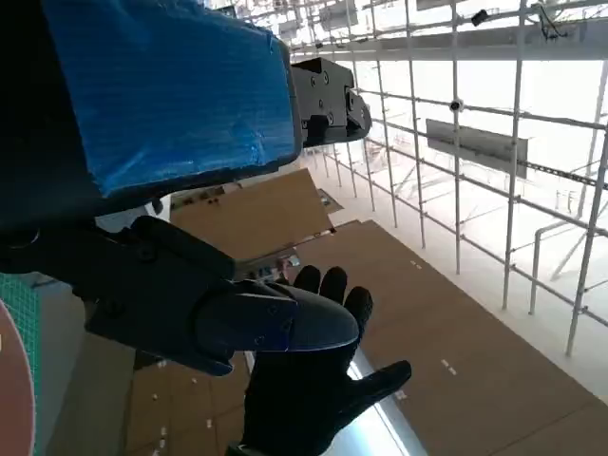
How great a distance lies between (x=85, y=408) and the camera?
5.949 feet

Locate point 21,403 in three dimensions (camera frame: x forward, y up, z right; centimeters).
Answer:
(26.2, -12.2, -19.9)

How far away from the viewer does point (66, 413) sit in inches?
66.33

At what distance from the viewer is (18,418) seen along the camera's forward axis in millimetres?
258

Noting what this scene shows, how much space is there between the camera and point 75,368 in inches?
73.96

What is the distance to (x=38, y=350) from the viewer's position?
0.465 meters

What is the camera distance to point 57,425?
5.282 feet

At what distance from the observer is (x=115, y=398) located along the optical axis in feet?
6.799

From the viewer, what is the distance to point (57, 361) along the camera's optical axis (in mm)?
1773

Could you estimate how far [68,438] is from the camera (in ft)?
5.356
